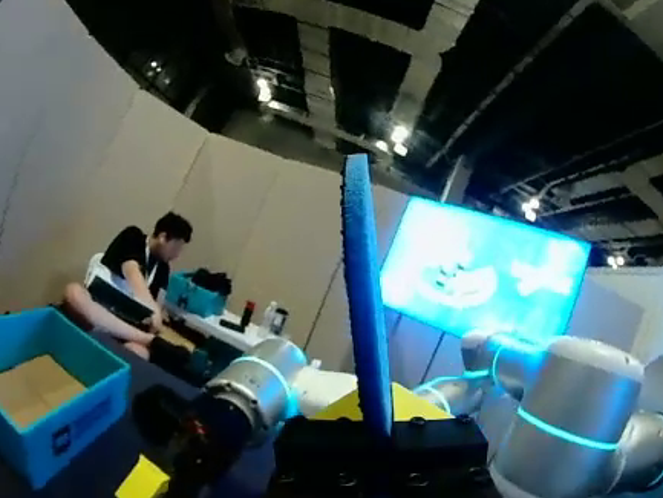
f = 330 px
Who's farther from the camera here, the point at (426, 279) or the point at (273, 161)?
The point at (273, 161)

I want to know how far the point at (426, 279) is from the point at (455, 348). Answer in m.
0.66 m

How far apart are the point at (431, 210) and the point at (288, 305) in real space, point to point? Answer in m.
1.15 m

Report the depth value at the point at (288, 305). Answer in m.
2.21 m

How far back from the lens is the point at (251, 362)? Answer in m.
0.40 m

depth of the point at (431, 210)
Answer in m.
1.70 m

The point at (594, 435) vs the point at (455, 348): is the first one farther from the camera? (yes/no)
No

